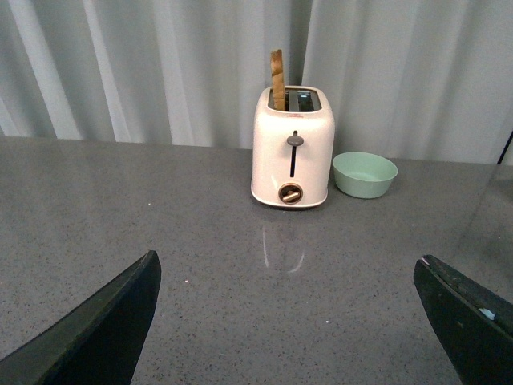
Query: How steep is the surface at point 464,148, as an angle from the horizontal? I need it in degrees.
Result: 86°
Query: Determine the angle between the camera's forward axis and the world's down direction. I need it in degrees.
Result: 59°
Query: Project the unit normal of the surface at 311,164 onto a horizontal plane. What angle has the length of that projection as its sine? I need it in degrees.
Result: 90°
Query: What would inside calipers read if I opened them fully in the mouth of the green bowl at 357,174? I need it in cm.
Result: 11.4 centimetres
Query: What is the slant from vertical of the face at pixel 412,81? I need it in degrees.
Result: 2°
